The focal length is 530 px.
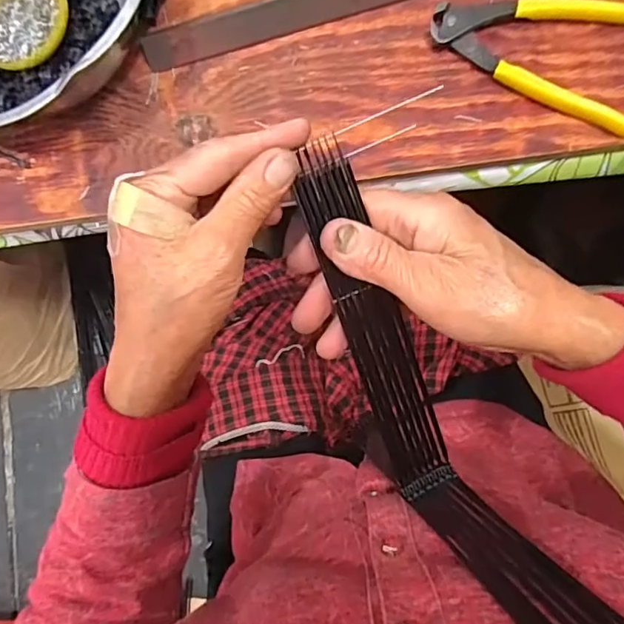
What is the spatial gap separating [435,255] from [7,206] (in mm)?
369

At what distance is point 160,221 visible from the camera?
0.237 m

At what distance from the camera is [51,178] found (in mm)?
435

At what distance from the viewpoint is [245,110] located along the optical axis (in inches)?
16.85

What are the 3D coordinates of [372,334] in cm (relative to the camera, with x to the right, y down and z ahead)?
(3.4, 1.4, 30.4)

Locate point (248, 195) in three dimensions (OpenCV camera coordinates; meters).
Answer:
(-0.031, -0.054, 0.249)

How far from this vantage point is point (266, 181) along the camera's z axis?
9.92 inches

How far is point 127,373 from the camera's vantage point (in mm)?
245

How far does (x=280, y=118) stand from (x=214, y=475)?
376mm

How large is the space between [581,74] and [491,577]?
36.6 cm

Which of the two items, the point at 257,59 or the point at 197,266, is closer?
the point at 197,266

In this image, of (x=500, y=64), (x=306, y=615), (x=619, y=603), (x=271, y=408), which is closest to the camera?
(x=619, y=603)

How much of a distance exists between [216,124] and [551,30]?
26.3 centimetres

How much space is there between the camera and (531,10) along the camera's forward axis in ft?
1.343

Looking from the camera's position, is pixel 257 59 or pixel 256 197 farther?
pixel 257 59

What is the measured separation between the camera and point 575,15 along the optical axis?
0.412 meters

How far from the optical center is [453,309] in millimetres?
246

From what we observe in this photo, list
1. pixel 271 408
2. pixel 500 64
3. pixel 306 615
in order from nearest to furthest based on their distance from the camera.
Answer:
1. pixel 306 615
2. pixel 500 64
3. pixel 271 408

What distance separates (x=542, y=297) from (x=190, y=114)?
315mm

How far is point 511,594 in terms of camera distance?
8.60 inches

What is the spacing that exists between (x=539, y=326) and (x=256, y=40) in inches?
12.99

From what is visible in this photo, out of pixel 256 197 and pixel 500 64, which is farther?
pixel 500 64

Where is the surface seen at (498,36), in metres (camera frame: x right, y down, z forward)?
(0.140, -0.208, 0.419)
